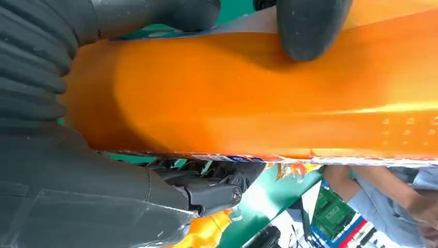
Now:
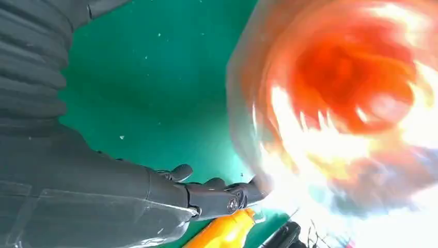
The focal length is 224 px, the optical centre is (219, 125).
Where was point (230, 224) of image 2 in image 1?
[207, 222]
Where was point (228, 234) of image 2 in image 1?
[204, 232]
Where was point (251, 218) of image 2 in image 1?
[228, 216]
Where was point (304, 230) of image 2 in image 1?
[285, 236]
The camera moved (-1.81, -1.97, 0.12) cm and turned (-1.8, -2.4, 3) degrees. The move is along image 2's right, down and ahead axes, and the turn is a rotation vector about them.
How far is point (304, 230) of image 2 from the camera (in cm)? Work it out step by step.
Same point in image 1: (285, 236)
Lens distortion: small
Without the rotation = (285, 236) rotated by (1.8, 2.4, -3) degrees = (300, 225)
Parallax in y = 225 − 230 = -5 px, too small to triangulate
Depth by eye ≈ 89.5 cm
